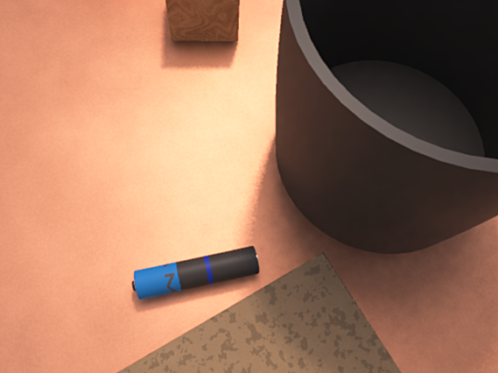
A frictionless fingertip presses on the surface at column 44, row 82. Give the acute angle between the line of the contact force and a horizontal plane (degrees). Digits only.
90
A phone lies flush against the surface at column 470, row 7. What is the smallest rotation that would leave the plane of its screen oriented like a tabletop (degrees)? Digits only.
86
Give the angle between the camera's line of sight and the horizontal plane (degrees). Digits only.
67
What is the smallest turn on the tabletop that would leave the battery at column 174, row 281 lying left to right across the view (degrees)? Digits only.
13
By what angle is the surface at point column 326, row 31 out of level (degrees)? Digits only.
86
